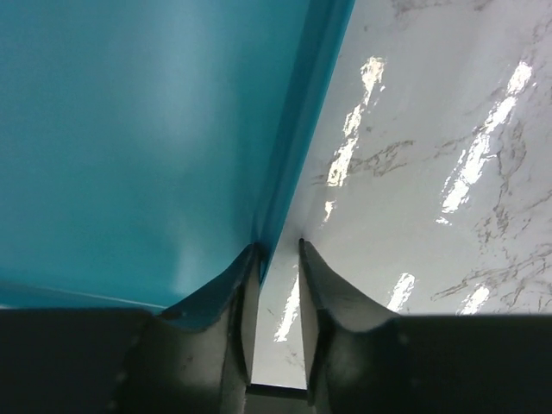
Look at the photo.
distance camera pixel 107,304
(A) 81 millimeters
(B) 320 millimeters
(C) 161 millimeters
(C) 161 millimeters
What's the distance to the teal lid at 130,129 from the camera position?
(A) 120 millimeters
(B) 75 millimeters
(A) 120 millimeters
What depth would a depth sensor at the camera report for pixel 385,277?
(A) 275 millimeters
(B) 161 millimeters
(B) 161 millimeters
Say whether pixel 6,282 is located less than 360 millimeters from the camera that shot this.
(A) Yes
(B) No
(A) Yes
Determine whether pixel 47,65 is located at a distance greater than 220 millimeters from the camera.
(A) Yes
(B) No
(B) No
